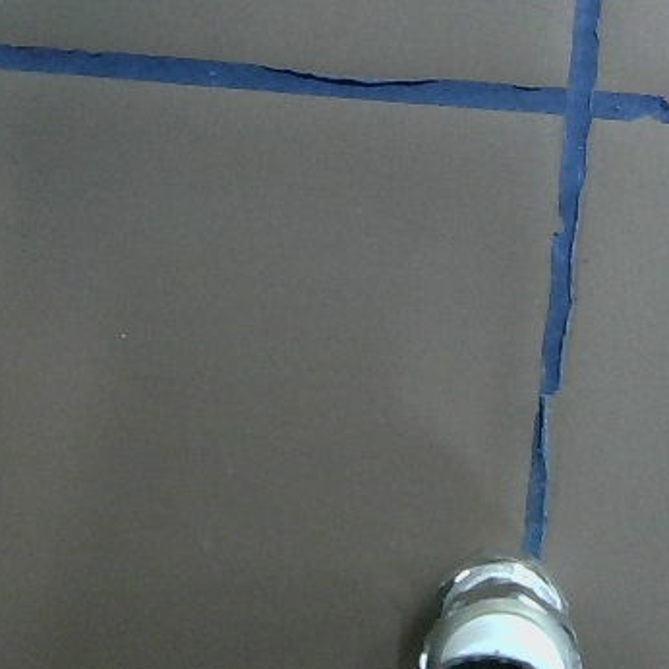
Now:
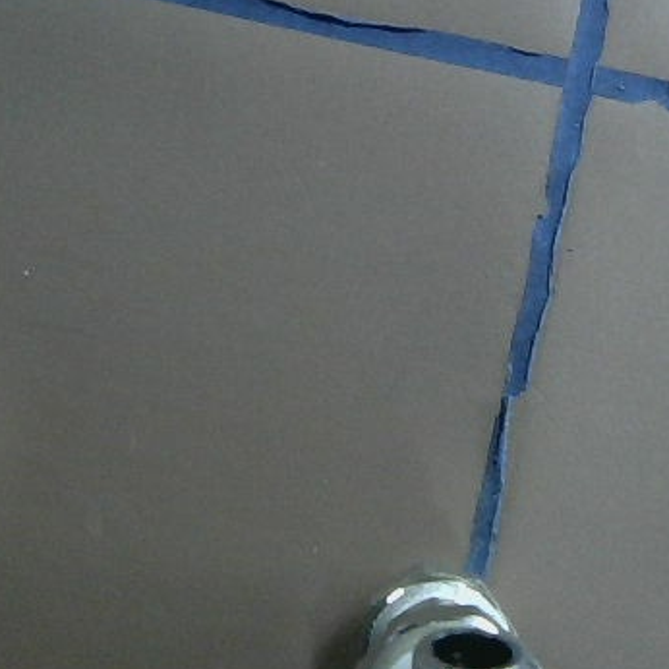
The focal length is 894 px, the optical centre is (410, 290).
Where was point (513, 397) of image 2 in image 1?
[548, 396]
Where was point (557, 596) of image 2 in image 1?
[607, 565]
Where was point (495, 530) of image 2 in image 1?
[546, 513]
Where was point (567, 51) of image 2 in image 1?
[565, 81]
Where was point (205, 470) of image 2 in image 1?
[292, 486]
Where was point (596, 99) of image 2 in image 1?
[596, 121]
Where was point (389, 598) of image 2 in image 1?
[457, 578]
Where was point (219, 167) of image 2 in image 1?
[272, 224]
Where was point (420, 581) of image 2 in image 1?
[482, 563]
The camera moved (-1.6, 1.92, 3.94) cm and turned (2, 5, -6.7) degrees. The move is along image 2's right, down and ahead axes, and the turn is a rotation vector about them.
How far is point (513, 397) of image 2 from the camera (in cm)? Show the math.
Same point in image 1: (548, 396)
Lens distortion: small
With the camera's turn undone = (548, 396) rotated by (-2, -5, 6.7) degrees = (455, 437)
Shift in x = 455 - 513 = -58 px
Pixels from centre = 455 - 410 = 45 px
Depth = (focal length * move right - pixels from centre * move ahead) / shift = (894 * (-1.6) - 45 * 3.94) / (-58) = (-1430.4 - 177.3) / (-58) = -1607.7 / (-58) = 27.7 cm
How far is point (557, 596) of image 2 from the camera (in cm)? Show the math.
Same point in image 1: (607, 565)
Lens distortion: small
With the camera's turn undone = (607, 565) rotated by (-2, -5, 6.7) degrees = (494, 612)
Shift in x = 494 - 557 = -63 px
Pixels from centre = 494 - 410 = 84 px
Depth = (focal length * move right - pixels from centre * move ahead) / shift = (894 * (-1.6) - 84 * 3.94) / (-63) = (-1430.4 - 330.96) / (-63) = -1761.36 / (-63) = 28.0 cm
